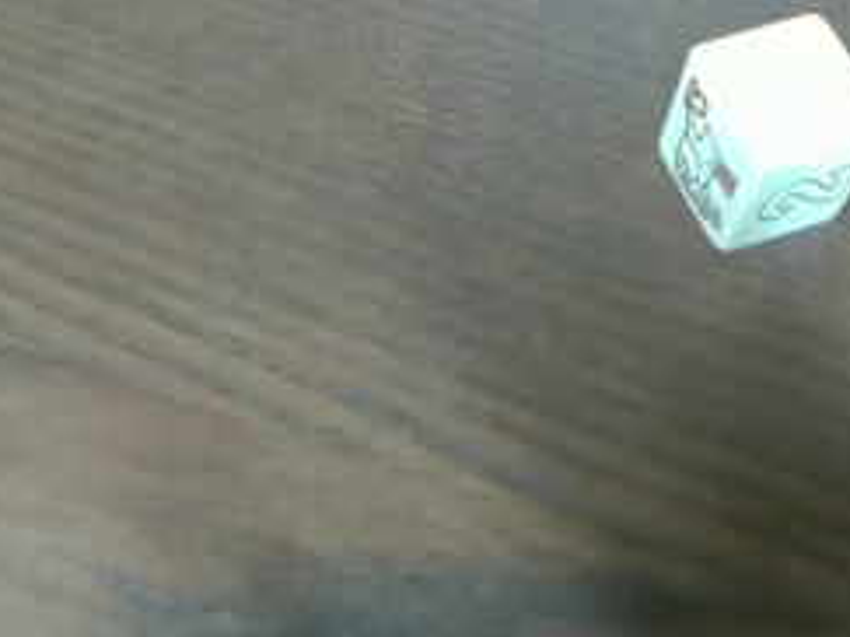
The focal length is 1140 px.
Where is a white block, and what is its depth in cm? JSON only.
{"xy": [781, 124], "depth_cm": 20.8}
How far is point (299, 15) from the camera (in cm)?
25.2
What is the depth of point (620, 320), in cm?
22.2
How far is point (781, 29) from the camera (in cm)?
21.7
